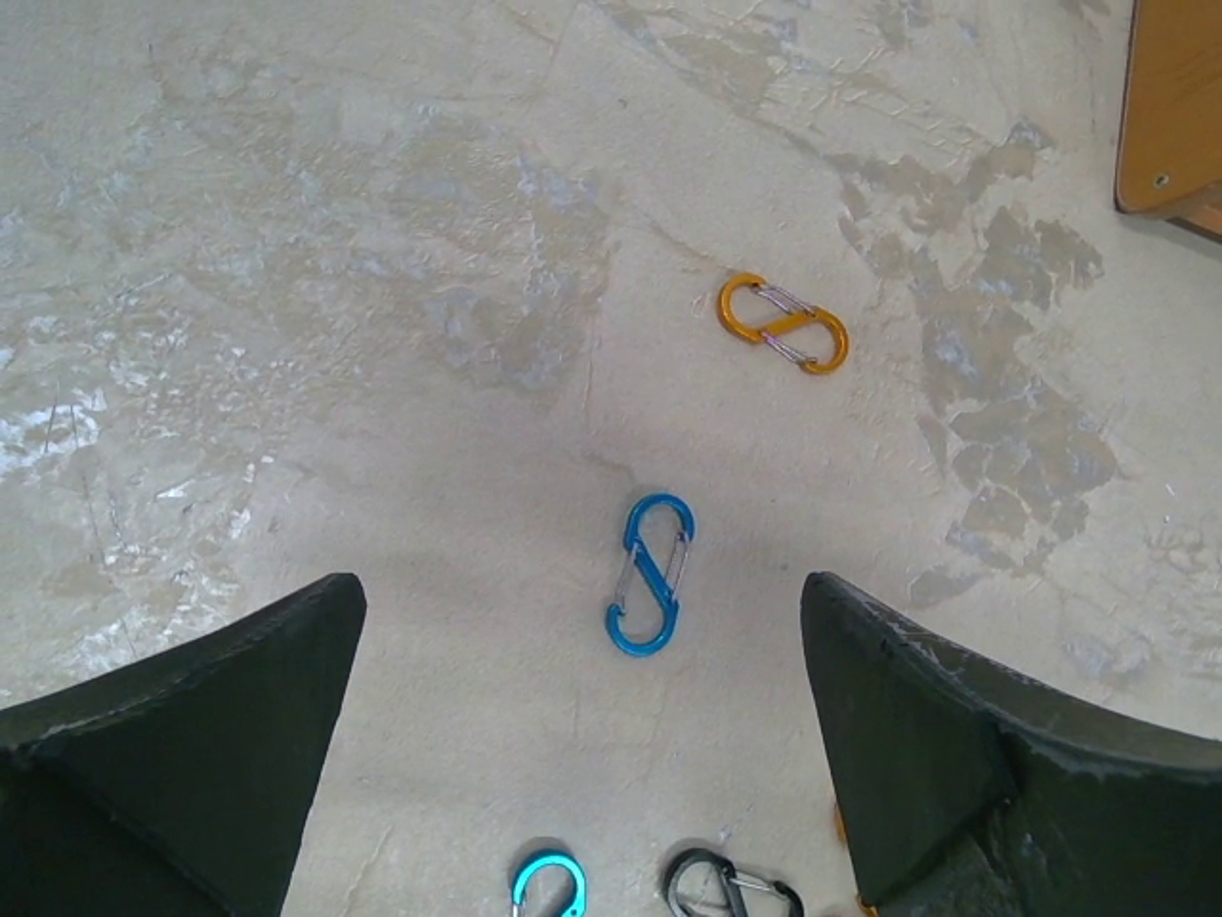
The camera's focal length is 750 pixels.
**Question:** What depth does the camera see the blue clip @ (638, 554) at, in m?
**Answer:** 0.238 m

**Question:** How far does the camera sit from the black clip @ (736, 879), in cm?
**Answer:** 23.7 cm

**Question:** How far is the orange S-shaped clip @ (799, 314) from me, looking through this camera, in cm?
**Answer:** 25.9 cm

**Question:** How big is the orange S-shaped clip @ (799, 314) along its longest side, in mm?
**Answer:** 51 mm

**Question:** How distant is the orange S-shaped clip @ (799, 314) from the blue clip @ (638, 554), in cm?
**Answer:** 10.1 cm

